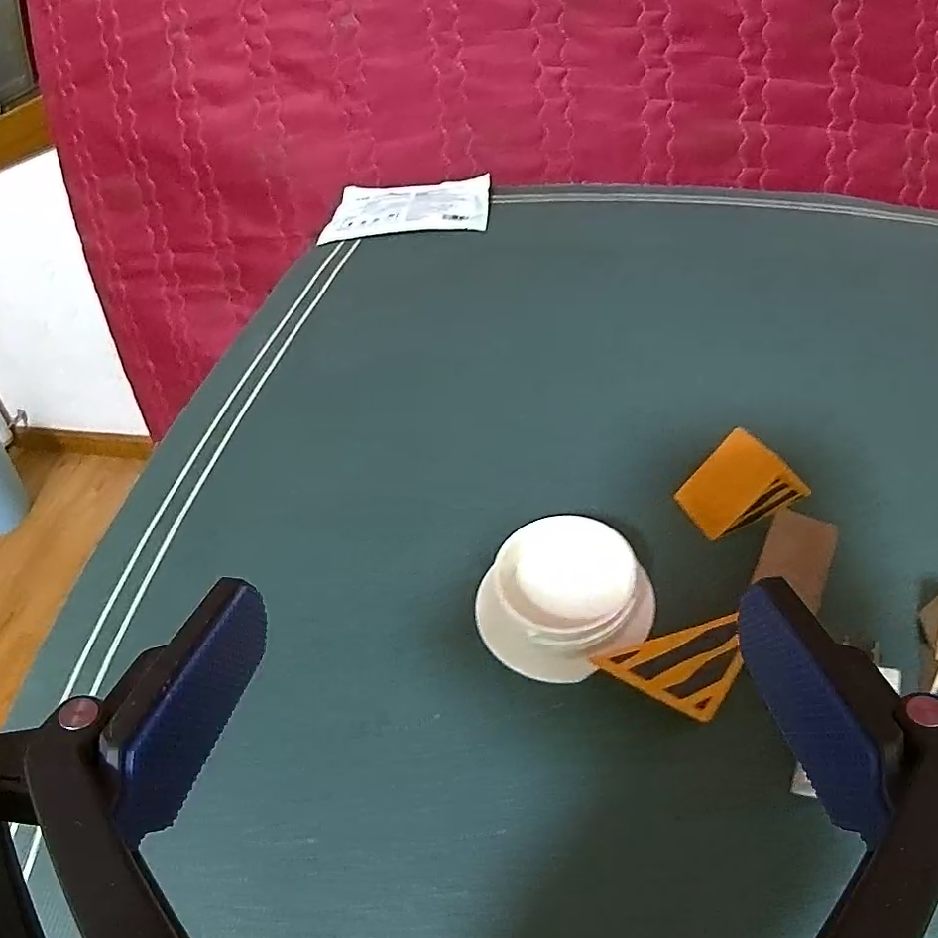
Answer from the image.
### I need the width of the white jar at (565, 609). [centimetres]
6.3 cm

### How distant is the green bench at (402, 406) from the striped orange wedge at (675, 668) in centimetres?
20.3 cm

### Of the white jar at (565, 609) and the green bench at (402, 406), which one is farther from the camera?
the green bench

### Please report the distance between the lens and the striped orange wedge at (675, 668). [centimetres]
16.5 cm

